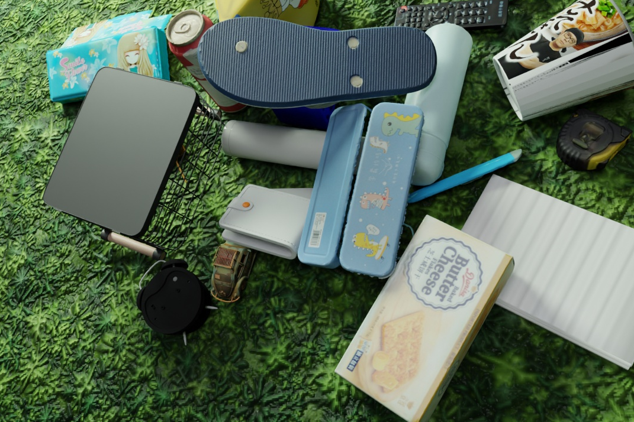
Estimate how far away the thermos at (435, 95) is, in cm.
69.2
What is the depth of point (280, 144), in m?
0.720
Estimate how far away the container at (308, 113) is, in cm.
76.2
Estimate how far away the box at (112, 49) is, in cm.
94.3
